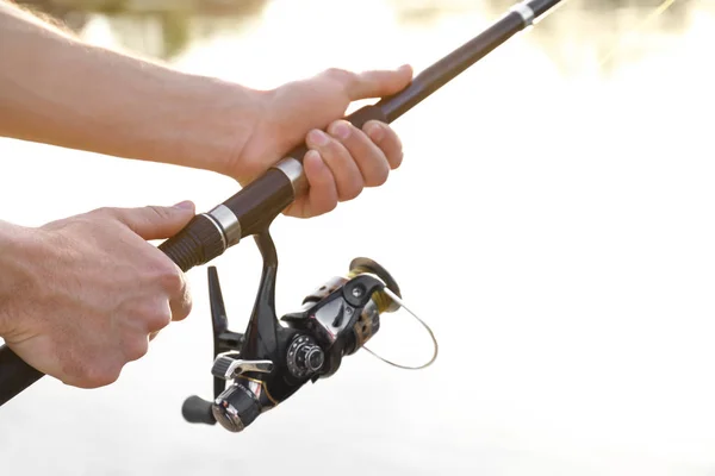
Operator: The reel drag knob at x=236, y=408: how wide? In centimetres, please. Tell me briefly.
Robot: The reel drag knob at x=236, y=408 measures 2.8 cm across.
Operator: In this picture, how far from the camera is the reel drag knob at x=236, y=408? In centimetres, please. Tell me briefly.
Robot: The range from the camera to the reel drag knob at x=236, y=408 is 103.8 cm.
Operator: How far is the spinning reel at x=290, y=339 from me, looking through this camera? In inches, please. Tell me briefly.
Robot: The distance from the camera to the spinning reel at x=290, y=339 is 41.6 in.
